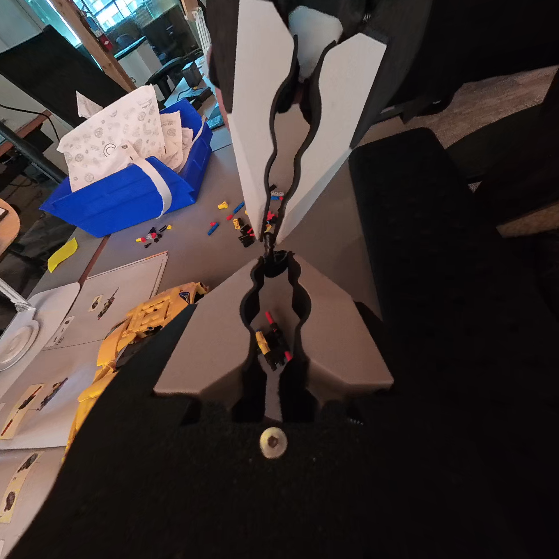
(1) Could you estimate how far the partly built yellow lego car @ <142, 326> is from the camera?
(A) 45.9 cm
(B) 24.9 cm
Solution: B
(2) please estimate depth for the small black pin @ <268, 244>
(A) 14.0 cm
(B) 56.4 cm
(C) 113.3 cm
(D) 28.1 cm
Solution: A
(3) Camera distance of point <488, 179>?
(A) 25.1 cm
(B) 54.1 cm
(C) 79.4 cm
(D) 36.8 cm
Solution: A
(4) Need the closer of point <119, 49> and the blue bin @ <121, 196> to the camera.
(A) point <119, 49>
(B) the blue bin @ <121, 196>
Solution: B
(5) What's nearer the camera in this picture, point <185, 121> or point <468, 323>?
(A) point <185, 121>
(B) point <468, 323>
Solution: B
